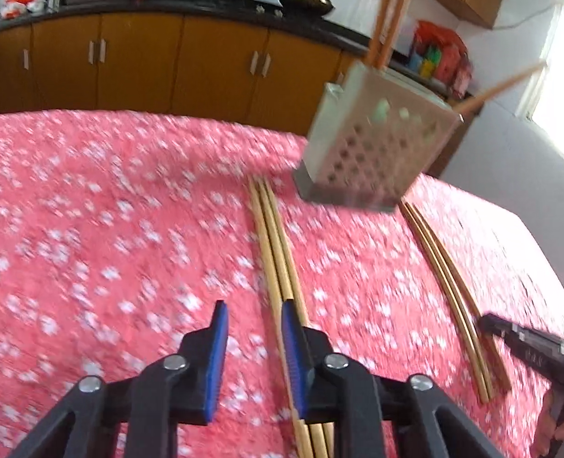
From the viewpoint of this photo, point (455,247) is 328mm away.
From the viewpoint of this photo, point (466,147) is 1675mm away.
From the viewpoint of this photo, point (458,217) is 401mm away.
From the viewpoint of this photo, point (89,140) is 242mm away.
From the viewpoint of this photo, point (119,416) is 56mm away.
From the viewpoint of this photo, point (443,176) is 1894mm away.
